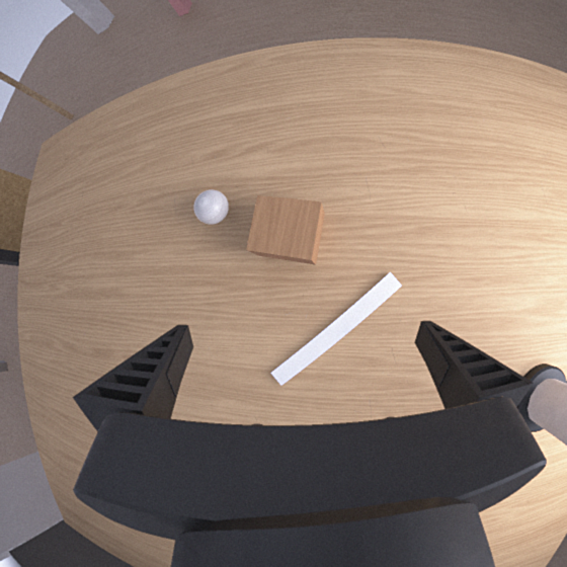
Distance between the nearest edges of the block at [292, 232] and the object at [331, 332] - 62 mm
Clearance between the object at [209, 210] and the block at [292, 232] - 43 mm
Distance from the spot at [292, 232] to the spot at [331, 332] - 117 mm
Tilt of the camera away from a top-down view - 13°
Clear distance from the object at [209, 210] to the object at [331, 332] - 177 mm
